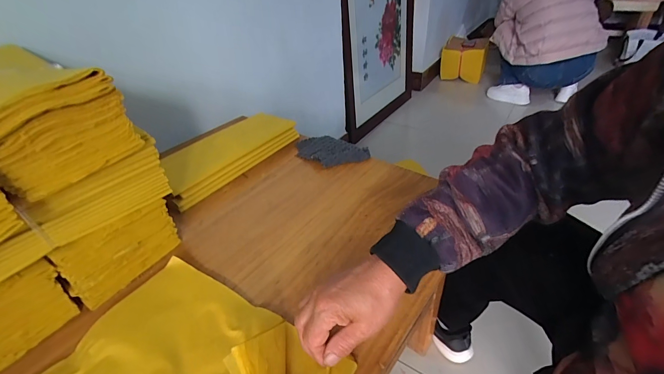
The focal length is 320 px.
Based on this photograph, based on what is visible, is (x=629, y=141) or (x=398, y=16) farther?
(x=398, y=16)

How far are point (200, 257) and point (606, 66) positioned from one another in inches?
109.12

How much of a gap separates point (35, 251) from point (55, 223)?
36 millimetres

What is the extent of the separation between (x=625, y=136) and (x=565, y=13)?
177.7 centimetres

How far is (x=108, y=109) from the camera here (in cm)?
37.5

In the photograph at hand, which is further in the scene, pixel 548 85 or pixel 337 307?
pixel 548 85

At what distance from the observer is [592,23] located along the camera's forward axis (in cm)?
153.1

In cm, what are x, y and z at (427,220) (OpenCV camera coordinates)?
(9.3, 3.2, 31.4)

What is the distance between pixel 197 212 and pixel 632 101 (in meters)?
0.577

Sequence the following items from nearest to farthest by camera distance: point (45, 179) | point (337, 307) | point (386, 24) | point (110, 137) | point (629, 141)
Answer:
point (629, 141)
point (337, 307)
point (45, 179)
point (110, 137)
point (386, 24)

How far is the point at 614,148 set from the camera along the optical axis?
0.243 metres

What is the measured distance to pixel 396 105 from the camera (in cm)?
196.7

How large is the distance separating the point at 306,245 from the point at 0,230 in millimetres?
339

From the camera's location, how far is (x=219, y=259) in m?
0.483

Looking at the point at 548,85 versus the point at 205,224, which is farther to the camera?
the point at 548,85

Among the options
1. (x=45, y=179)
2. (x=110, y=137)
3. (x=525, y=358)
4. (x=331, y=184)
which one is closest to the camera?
(x=45, y=179)

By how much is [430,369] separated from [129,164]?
30.46 inches

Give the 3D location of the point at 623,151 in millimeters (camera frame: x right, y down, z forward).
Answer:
(212, -26, 236)

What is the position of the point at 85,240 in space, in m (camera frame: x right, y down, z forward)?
(-0.310, 0.067, 0.408)

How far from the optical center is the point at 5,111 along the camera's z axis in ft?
1.002

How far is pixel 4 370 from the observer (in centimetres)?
37.1

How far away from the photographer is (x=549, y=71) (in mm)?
1642

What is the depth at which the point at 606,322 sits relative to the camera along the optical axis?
10.89 inches
